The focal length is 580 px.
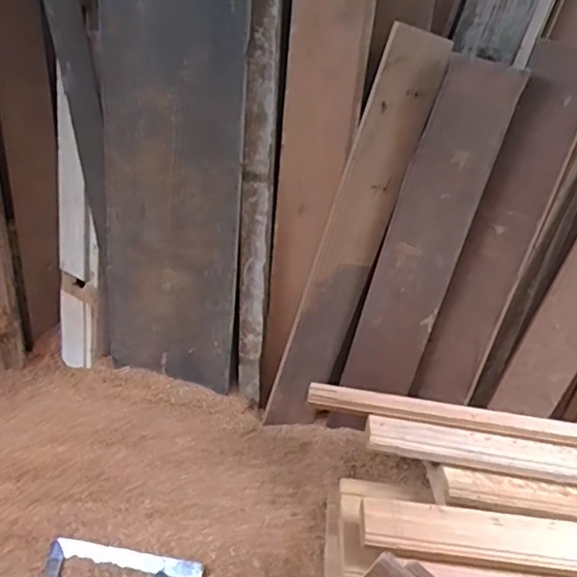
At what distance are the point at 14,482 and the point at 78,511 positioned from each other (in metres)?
0.155

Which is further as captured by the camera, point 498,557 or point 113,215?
point 113,215

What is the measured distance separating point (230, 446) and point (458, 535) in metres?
0.486

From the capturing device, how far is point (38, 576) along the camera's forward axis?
3.426 feet

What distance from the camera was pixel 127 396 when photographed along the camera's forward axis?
1254 millimetres

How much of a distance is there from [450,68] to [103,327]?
871 millimetres

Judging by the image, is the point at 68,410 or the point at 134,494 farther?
the point at 68,410

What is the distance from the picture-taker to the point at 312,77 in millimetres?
956

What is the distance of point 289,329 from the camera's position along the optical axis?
1.151 meters

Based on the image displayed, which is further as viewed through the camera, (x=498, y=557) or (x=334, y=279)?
(x=334, y=279)

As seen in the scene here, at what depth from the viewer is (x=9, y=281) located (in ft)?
4.392

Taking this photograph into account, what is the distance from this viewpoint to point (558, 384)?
104.6 centimetres

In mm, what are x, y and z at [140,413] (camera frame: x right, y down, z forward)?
(-317, 267, 1232)

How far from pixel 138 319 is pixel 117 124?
41.8cm

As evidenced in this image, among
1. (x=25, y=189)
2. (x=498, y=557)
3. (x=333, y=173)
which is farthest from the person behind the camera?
(x=25, y=189)

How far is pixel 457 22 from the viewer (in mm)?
972

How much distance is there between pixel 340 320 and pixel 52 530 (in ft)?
2.214

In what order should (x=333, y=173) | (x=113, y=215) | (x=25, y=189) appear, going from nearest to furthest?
(x=333, y=173), (x=113, y=215), (x=25, y=189)

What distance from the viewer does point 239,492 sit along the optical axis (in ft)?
3.670

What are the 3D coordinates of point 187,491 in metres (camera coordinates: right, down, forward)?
(-0.196, 0.396, 1.121)

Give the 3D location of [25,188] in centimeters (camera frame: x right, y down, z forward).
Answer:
(-57.0, -21.7, 124.6)

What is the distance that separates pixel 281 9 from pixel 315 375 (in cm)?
67.4

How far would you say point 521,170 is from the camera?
3.085 ft
